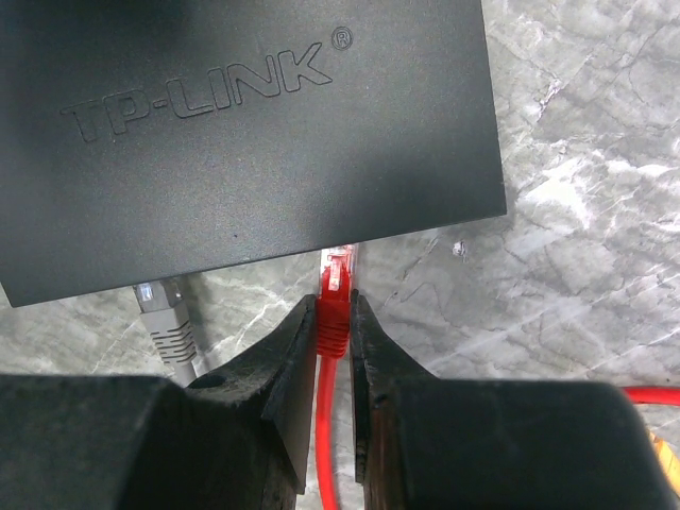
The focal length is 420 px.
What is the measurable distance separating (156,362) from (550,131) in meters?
0.167

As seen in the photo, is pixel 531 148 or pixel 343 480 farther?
pixel 343 480

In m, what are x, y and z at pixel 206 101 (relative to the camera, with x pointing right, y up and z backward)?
(-0.039, 0.042, -0.114)

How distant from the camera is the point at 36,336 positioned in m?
0.167

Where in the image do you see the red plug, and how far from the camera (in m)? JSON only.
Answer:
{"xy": [336, 278], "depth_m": 0.142}

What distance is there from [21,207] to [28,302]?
0.032 m

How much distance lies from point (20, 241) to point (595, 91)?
0.185 metres

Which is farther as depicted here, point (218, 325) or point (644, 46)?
point (218, 325)

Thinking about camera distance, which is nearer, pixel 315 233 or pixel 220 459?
pixel 220 459

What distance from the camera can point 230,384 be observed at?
2.83 inches

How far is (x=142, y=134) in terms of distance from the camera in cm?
11.8

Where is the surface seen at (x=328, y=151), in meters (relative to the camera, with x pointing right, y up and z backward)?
(-0.005, 0.029, -0.118)

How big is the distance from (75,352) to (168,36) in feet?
0.424

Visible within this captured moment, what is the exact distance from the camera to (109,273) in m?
0.130

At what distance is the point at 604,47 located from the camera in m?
0.125

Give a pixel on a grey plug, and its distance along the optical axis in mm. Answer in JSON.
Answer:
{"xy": [165, 324], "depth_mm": 142}

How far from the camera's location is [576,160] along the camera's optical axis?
13.4 cm

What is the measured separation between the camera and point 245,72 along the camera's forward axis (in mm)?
112

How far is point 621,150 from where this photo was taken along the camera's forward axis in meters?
0.132
